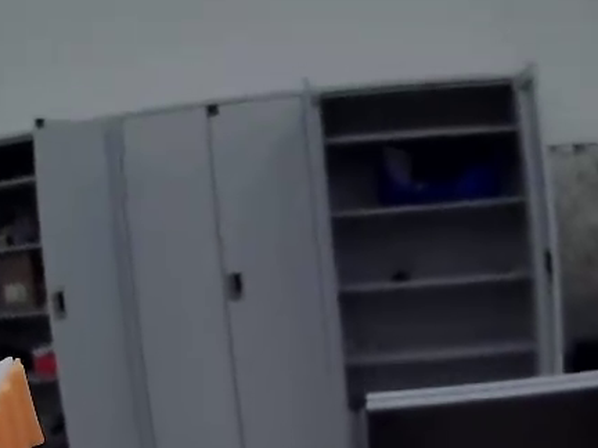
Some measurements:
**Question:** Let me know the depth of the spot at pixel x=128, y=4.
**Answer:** 4.05 m

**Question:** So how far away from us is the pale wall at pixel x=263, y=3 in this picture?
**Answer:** 3.97 m

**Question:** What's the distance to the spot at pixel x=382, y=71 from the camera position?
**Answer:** 3.90 m

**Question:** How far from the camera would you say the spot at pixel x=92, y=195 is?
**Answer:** 3.59 m

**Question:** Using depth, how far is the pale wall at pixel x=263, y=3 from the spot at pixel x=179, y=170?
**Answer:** 1.05 m

